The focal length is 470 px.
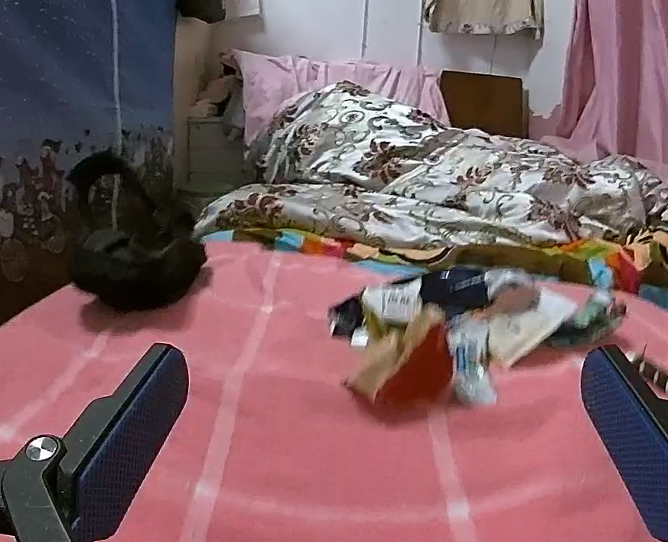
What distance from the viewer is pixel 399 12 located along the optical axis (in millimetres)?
2498

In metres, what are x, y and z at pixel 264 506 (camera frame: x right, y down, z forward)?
(-0.031, 0.101, 0.182)

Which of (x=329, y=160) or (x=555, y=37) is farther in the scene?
(x=555, y=37)

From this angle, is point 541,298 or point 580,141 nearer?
point 541,298

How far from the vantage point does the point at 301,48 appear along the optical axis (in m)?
2.58

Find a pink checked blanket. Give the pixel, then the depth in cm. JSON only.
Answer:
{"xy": [301, 501], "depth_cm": 18.7}

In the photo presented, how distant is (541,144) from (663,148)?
70.2 cm

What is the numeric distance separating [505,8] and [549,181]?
1905 mm

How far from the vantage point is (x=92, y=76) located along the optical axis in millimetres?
1056

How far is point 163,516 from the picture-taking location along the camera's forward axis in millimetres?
165

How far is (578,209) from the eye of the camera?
1048 mm

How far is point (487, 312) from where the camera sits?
0.33 m

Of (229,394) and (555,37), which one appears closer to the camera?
(229,394)

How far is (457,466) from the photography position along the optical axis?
0.20m

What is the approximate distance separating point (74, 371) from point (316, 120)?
52.81 inches

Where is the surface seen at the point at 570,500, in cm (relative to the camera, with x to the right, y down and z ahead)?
(10.0, 10.5, 17.1)

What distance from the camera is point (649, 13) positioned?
3.954ft

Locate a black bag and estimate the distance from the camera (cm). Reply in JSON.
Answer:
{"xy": [133, 264], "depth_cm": 31.3}

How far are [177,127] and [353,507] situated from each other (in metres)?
2.18
